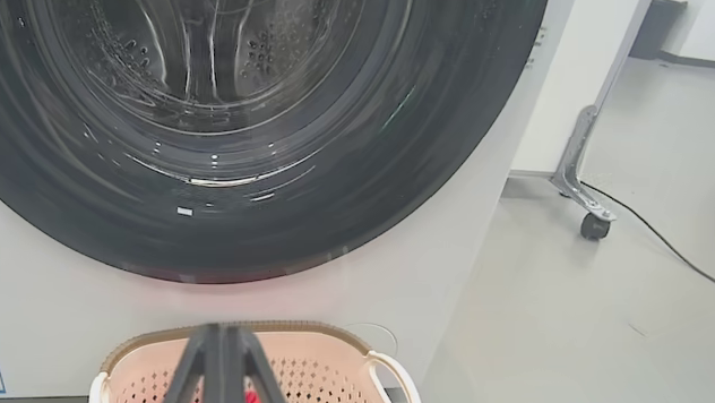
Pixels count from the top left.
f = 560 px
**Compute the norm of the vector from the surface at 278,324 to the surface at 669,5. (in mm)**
approx 3307 millimetres

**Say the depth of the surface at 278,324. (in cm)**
Depth: 56.0 centimetres.

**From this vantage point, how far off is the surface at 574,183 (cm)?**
Estimated at 133.6 centimetres.

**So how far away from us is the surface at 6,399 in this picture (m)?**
Roughly 0.534 metres from the viewpoint.

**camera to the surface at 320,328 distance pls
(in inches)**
About 22.5 inches from the camera.

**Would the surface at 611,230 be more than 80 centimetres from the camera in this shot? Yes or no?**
yes

